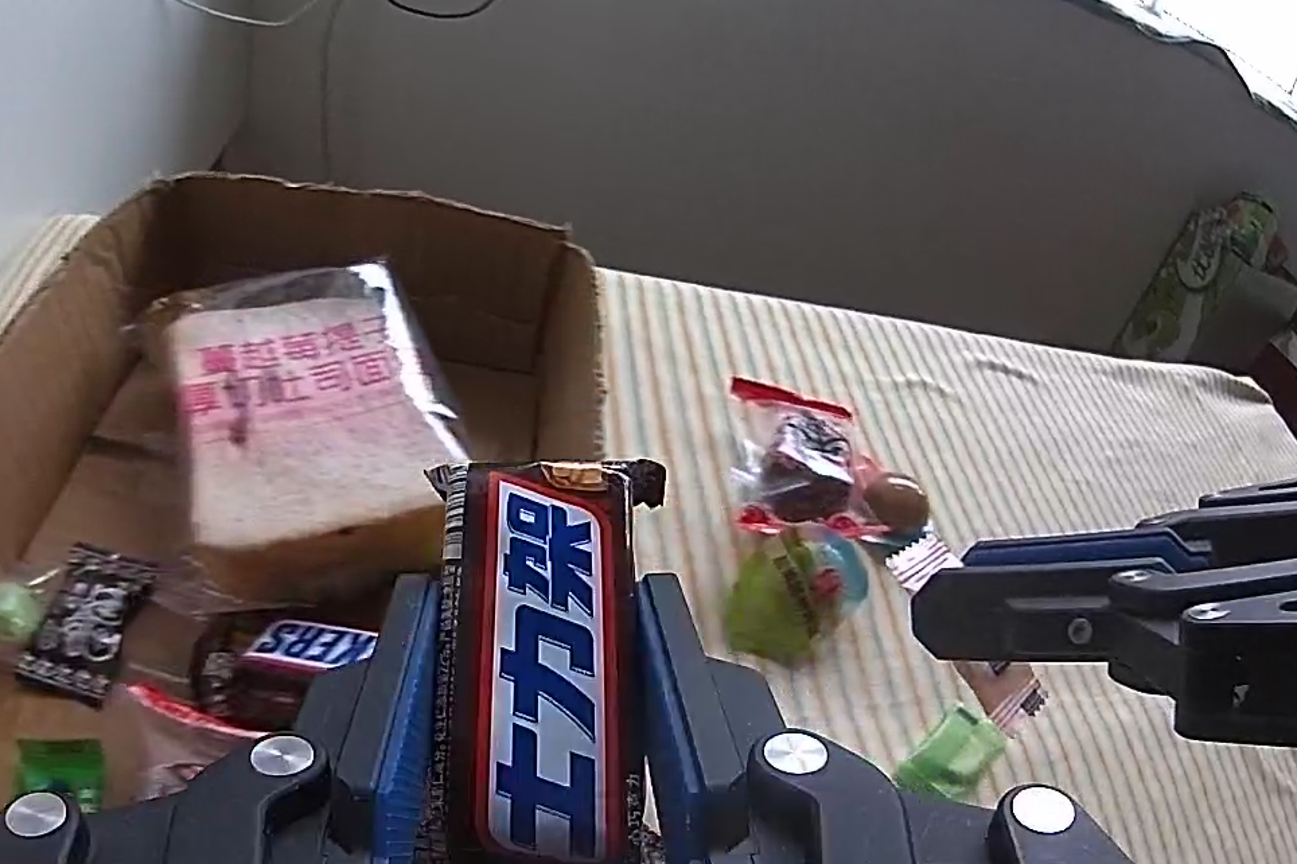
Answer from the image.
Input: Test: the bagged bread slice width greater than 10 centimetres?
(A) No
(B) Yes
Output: (A)
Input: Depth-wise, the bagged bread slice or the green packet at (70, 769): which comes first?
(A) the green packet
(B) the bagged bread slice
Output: (A)
